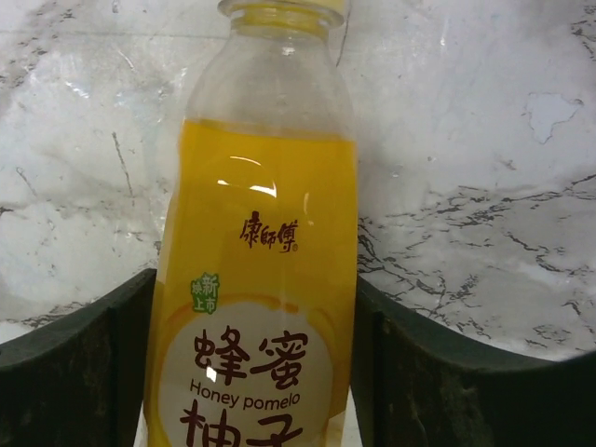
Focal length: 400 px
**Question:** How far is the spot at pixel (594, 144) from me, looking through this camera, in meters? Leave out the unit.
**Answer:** 0.137

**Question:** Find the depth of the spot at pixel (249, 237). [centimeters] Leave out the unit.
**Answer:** 10.1

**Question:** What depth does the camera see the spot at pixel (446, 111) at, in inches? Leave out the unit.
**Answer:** 5.2

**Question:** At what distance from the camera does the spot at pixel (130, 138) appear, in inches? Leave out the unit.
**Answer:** 5.3

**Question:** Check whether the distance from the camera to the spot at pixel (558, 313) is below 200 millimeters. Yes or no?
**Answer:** Yes.

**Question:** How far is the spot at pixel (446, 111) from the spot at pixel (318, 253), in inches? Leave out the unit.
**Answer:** 2.6

